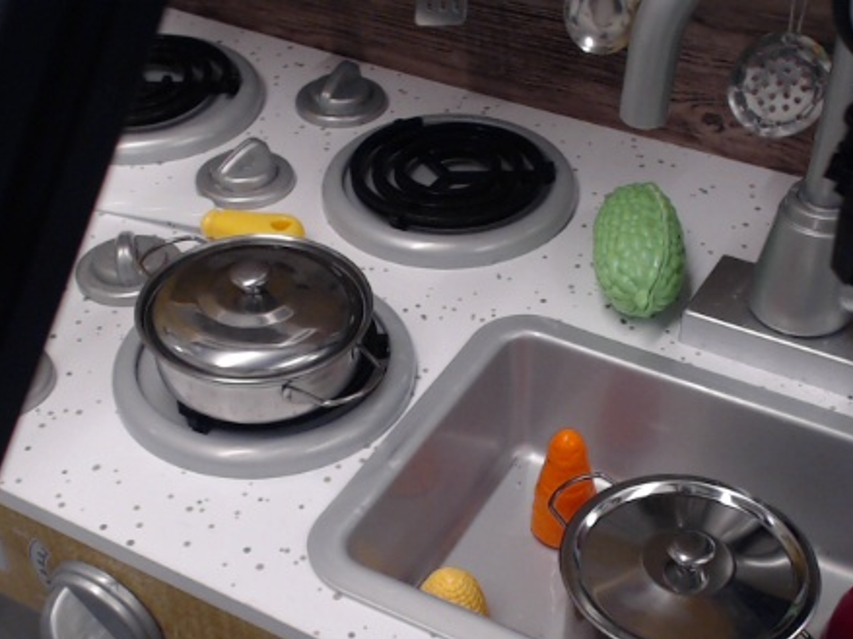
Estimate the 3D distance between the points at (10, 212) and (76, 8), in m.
0.03
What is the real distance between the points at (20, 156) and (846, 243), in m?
0.36
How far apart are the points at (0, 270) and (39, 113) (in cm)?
2.1
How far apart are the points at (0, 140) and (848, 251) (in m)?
0.37
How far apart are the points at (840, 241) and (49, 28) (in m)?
0.36
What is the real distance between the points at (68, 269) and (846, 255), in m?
0.36
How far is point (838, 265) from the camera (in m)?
0.45
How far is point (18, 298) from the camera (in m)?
0.15
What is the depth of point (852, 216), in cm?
43.3
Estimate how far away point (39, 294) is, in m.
0.15
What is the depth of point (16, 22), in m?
0.13
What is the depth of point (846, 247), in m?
0.45
